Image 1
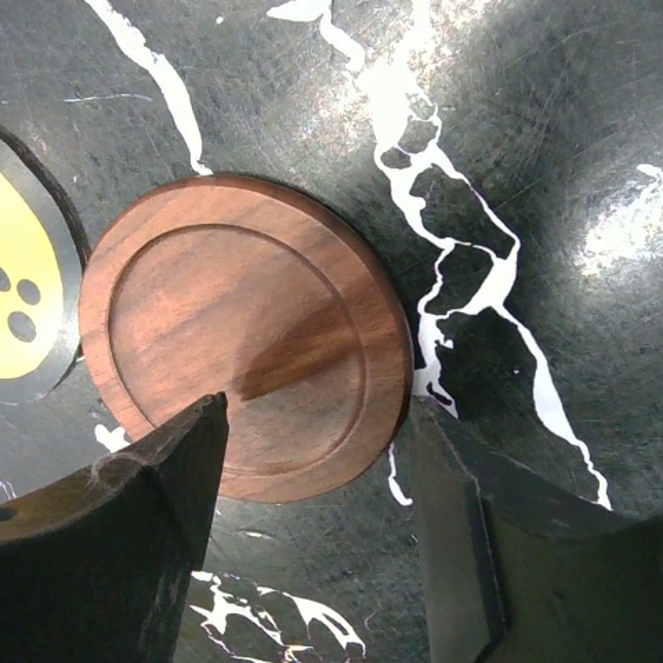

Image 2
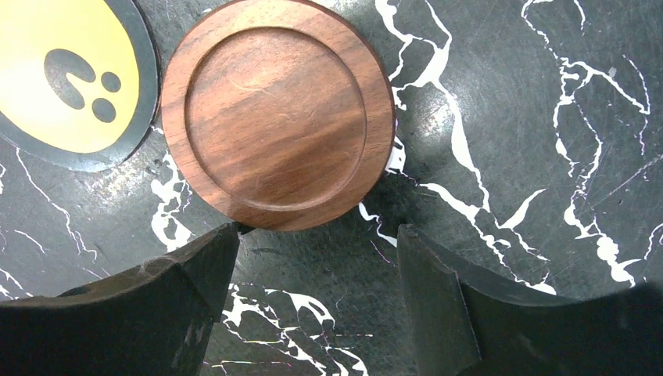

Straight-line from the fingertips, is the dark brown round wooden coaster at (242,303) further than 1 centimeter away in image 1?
yep
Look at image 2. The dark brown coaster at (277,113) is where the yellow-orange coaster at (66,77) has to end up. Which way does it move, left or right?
right
